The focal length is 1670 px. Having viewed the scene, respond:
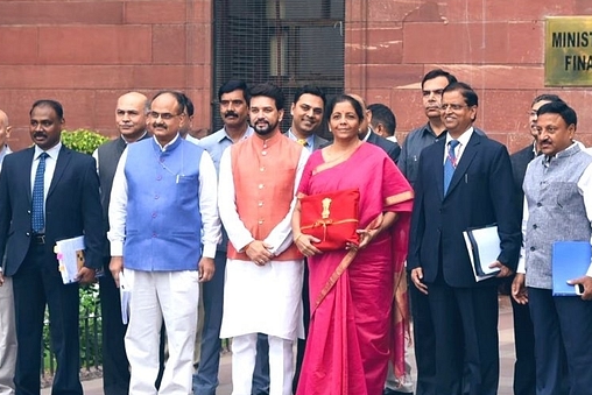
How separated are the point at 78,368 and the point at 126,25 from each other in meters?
8.92

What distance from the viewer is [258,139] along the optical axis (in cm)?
1064

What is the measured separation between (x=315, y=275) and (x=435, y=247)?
0.76 meters

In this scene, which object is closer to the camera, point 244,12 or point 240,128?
point 240,128

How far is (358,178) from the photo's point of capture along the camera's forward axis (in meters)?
10.2

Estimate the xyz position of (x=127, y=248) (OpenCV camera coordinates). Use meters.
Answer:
(-1.07, 0.32, 10.62)

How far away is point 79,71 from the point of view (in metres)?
19.2

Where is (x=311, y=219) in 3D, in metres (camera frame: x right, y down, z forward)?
(0.10, 0.13, 10.16)

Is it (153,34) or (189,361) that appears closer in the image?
(189,361)

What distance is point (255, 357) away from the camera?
35.5 ft

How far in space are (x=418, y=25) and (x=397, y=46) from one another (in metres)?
0.33

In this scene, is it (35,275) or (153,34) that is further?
(153,34)

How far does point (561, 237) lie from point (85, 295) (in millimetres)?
5647

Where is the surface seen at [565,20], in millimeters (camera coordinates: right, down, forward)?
(2782, -1827, 17249)

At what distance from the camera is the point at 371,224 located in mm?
10121

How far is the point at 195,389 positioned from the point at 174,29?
28.2 ft

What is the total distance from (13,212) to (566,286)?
3.59 meters

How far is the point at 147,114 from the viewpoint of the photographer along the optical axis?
11.1 m

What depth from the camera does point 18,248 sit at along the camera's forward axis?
1066 cm

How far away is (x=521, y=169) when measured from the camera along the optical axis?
34.4ft

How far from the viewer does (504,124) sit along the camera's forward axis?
17547 mm
